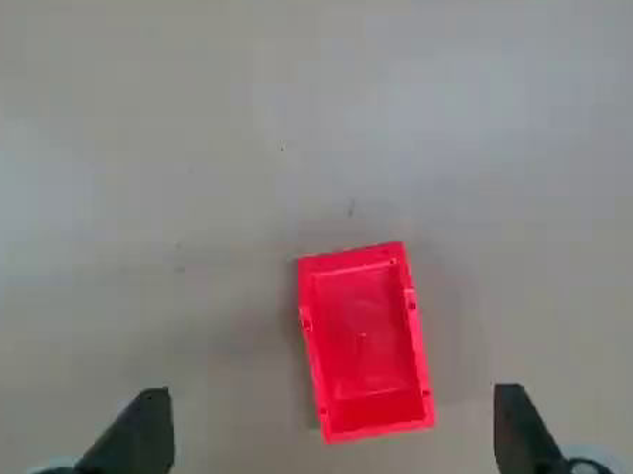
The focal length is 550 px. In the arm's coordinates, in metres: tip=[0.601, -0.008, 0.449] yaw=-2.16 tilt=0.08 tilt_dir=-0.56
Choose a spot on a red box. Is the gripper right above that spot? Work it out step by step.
Red box: pixel (363, 342)
Where the gripper would land: (362, 232)
Error right in the picture ≈ 0.001 m
Error up in the picture ≈ -0.118 m
Picture right, in the arm's axes = (cos(yaw), sin(yaw)) = (cos(-2.16), sin(-2.16)) = (-0.556, -0.831)
Picture up, in the arm's axes = (-sin(yaw), cos(yaw)) = (0.831, -0.556)
Move = error right × picture right + error up × picture up = 0.001 × (-0.556, -0.831) + (-0.118) × (0.831, -0.556) = (-0.099, 0.065) m
New position = tip + move = (0.601, -0.008) + (-0.099, 0.065) = (0.502, 0.057) m
Distance to move = √((-0.099)² + 0.065²) = 0.118 m
Lined up (within 0.02 m)? 0.118 ≥ 0.02, so no
